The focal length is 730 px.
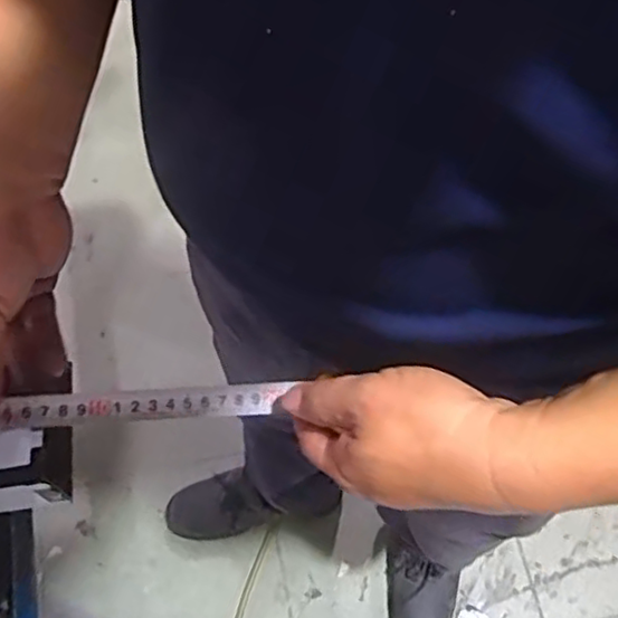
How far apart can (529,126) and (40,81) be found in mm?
259

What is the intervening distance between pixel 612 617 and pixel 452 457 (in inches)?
41.14

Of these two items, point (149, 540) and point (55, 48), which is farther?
point (149, 540)

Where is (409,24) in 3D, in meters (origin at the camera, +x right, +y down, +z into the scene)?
(0.029, -0.081, 0.217)

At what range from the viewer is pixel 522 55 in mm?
204

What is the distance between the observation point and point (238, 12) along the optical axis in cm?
25.2

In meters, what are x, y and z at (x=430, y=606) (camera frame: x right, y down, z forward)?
(0.194, 0.474, 1.119)

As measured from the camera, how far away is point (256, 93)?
269 millimetres

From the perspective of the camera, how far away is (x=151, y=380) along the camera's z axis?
4.619 feet

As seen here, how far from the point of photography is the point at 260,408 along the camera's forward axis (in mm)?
431

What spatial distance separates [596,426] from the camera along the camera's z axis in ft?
0.988

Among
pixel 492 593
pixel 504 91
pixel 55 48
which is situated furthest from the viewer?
pixel 492 593

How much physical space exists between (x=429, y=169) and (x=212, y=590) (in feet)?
3.637

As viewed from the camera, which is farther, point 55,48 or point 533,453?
point 55,48

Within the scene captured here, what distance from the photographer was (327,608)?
3.875 ft

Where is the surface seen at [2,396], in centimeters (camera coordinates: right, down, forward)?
(-17.1, 5.0, 40.6)

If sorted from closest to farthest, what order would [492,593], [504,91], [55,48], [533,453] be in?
[504,91]
[533,453]
[55,48]
[492,593]

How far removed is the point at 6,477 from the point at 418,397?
0.249 metres

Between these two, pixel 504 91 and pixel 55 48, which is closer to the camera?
pixel 504 91

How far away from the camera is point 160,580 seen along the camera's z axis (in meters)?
1.219

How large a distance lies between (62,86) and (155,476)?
1.016 m

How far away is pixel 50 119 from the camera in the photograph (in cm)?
38.7

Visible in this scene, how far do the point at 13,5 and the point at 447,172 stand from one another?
23.6 centimetres
